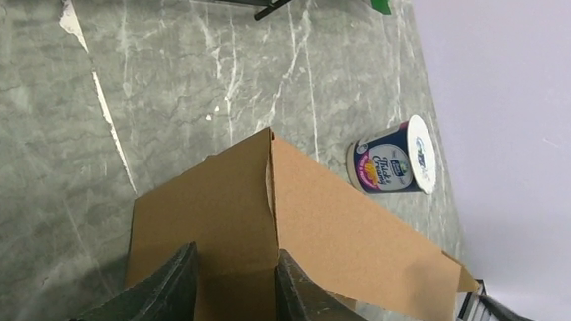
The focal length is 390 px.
Relative to the yogurt cup, is the camera's pointing error a rightward one? no
Suppose the arm on whichever side of the frame is closer handles the yogurt cup. Is that the left-side arm? no
